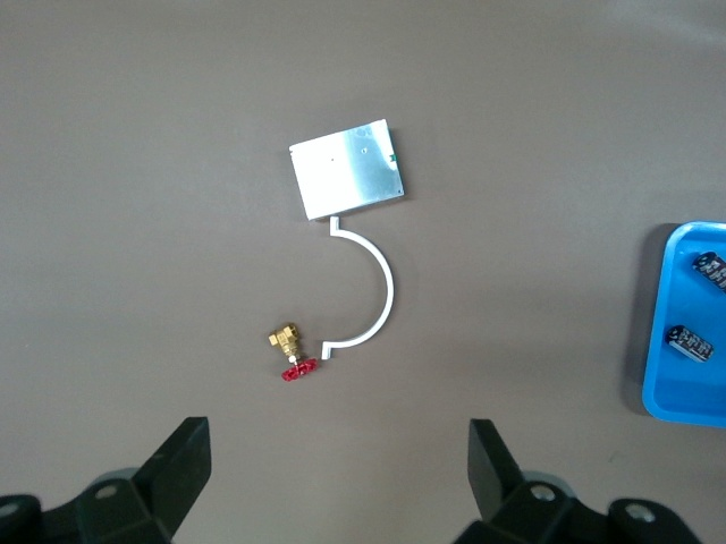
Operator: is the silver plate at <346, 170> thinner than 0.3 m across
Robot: Yes
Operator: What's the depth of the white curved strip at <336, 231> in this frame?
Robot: 0.593 m
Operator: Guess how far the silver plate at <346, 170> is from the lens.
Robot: 0.568 m
